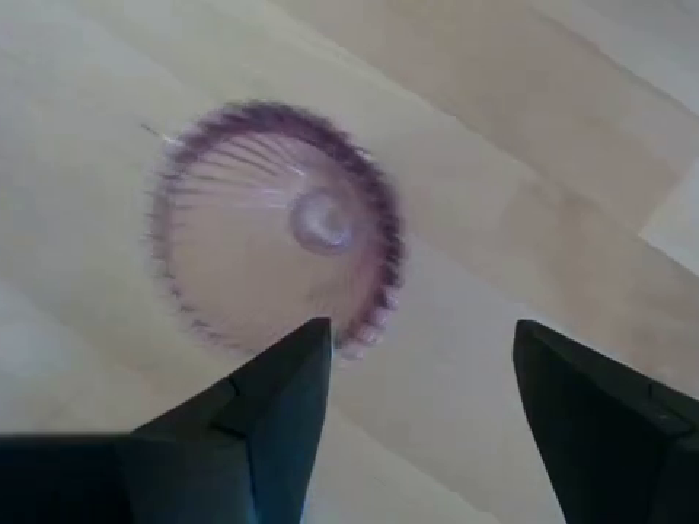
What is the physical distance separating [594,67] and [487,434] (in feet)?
0.518

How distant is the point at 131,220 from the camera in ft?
0.755

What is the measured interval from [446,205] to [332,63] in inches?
2.89

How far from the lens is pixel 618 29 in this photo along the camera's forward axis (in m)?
0.163

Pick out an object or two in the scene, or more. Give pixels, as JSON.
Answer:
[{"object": "pink glass candle stick holder", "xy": [273, 224]}]

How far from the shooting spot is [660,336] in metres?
0.181

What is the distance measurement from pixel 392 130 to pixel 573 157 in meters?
0.071

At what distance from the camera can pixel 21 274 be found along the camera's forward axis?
25.3 centimetres

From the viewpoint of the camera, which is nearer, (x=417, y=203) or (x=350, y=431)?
(x=417, y=203)

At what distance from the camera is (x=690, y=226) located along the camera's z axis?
17.0cm

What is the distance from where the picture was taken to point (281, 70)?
19.7 cm

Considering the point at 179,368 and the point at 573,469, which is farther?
the point at 179,368

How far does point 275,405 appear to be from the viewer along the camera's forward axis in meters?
0.068

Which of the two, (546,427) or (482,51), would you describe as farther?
(482,51)

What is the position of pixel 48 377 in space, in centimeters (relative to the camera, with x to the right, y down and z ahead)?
(-16.0, 6.2, 26.4)

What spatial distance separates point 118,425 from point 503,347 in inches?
8.03

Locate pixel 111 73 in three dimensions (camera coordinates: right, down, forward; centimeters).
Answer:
(-10.5, -8.4, 21.6)

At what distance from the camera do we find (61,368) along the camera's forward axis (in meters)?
0.260
